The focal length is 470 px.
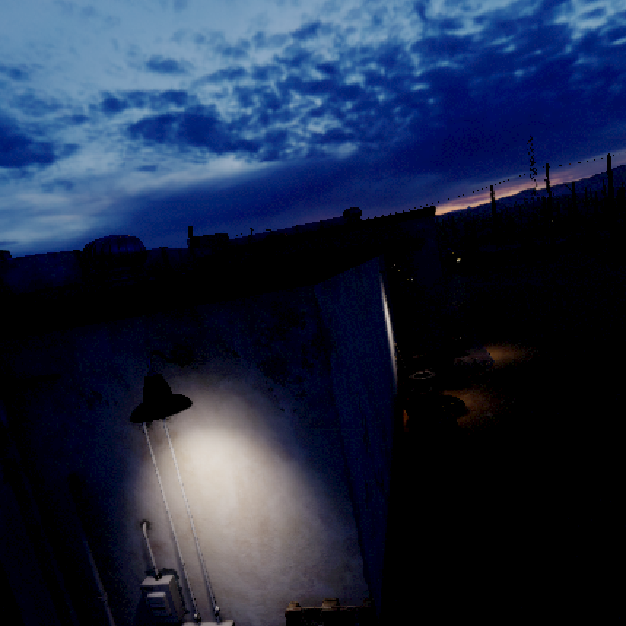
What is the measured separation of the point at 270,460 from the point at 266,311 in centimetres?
128

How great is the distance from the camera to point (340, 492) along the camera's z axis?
151 inches

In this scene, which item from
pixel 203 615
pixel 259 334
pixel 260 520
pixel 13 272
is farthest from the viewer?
pixel 13 272

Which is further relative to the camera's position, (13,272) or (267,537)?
(13,272)

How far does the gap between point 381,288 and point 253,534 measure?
306 inches

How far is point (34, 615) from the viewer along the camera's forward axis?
15.5ft

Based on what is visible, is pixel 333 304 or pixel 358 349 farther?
pixel 358 349

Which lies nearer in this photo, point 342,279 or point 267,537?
point 267,537

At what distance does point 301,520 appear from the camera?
155 inches

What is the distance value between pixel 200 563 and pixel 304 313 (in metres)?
2.60

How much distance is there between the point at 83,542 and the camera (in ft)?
14.0

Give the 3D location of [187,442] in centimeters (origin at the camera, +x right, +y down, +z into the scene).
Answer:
(-110, 114, 405)

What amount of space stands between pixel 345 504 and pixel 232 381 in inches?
55.7

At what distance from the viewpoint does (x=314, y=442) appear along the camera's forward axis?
3.82 m

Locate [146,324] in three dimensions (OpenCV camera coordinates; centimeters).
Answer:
(-139, 11, 396)

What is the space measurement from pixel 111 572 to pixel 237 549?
1.37 m

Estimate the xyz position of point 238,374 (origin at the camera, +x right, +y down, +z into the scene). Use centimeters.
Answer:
(-62, 51, 386)

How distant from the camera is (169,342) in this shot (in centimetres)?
394

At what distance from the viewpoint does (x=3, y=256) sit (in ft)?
63.4

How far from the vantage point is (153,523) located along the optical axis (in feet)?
13.9

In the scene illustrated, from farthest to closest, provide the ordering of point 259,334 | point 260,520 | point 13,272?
point 13,272, point 260,520, point 259,334

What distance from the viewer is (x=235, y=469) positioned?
4.00 m

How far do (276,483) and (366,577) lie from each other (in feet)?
3.80
